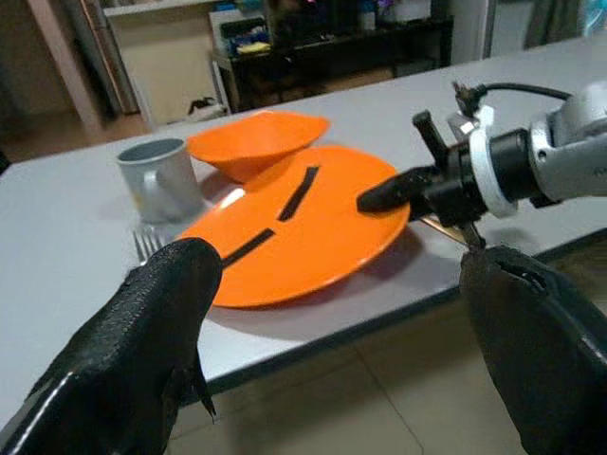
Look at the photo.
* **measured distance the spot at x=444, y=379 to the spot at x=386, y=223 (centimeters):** 74.6
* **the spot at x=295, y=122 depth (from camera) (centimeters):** 54.5
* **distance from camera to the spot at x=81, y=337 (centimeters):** 6.0
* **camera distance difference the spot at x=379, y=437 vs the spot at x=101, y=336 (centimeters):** 76.3
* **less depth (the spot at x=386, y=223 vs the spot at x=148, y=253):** spot at x=386, y=223
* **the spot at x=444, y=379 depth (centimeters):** 90.1
